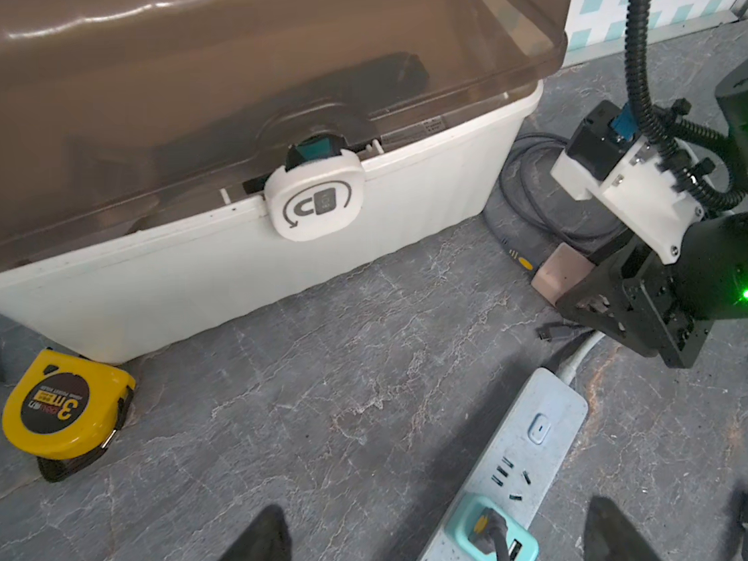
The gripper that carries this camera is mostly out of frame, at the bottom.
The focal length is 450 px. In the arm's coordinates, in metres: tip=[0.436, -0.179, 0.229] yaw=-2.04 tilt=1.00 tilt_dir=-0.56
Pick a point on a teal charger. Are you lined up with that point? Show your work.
Teal charger: pixel (521, 543)
Spot straight below the gripper: (383, 547)
Offset right in the picture ≈ 0.066 m
Offset up in the picture ≈ 0.001 m
Picture right, in the arm's axes = (cos(yaw), sin(yaw)) = (cos(-2.04), sin(-2.04)) = (-0.452, -0.892)
Picture up, in the arm's axes = (-sin(yaw), cos(yaw)) = (0.892, -0.452)
Move = offset right * picture right + offset up * picture up = 0.066 * (-0.452, -0.892) + 0.001 * (0.892, -0.452) = (-0.029, -0.059) m
New position = tip + move = (0.436, -0.179) + (-0.029, -0.059) = (0.407, -0.238) m
Length of the move = sqrt((-0.029)^2 + (-0.059)^2) = 0.066 m
Lined up (within 0.02 m)? 0.066 >= 0.02, so no
